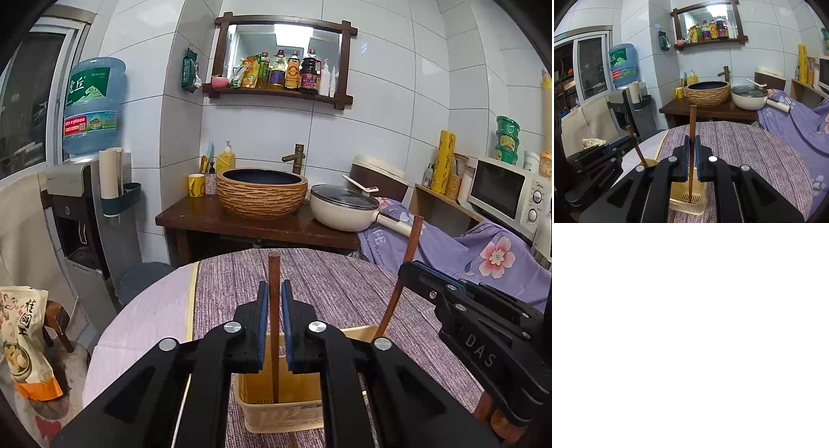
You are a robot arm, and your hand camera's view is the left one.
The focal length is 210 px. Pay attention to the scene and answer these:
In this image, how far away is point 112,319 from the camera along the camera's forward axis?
0.69m

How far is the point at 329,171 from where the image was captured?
107.9 centimetres

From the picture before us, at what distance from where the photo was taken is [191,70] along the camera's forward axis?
647 millimetres

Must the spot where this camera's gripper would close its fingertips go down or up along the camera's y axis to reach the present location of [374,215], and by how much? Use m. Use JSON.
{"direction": "up", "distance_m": 0.096}

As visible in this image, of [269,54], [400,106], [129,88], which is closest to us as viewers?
[129,88]

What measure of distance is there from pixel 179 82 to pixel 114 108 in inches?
11.70

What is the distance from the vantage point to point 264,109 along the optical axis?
963 millimetres

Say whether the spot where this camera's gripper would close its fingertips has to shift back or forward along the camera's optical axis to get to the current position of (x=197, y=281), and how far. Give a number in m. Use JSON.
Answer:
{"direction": "forward", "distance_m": 0.293}

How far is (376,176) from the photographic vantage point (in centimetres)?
83.6

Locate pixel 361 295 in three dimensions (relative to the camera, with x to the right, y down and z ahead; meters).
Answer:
(0.200, 0.149, 0.447)

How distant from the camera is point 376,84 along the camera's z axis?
849 mm

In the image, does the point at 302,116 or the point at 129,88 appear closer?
the point at 129,88

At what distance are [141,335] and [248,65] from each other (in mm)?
1129

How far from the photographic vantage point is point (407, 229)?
64.4cm

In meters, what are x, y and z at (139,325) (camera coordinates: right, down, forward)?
(-0.246, 0.170, 0.297)

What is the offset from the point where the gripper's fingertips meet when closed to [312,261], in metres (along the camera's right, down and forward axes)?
(0.101, 0.046, 0.435)

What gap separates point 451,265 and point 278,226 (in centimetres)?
67.2

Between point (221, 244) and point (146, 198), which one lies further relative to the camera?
point (221, 244)

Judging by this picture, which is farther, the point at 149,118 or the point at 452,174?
the point at 452,174

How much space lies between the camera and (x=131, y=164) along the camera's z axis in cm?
70.8

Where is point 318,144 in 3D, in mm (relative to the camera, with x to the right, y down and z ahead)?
(227, -457, 1026)

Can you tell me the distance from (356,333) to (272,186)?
593mm

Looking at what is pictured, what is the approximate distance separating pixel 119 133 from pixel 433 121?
5.468 feet

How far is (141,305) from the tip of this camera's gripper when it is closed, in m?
0.35

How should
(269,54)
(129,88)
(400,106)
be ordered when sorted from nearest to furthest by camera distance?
(129,88)
(269,54)
(400,106)

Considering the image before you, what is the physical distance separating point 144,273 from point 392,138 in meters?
1.44

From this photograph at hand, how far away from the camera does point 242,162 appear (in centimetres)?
108.5
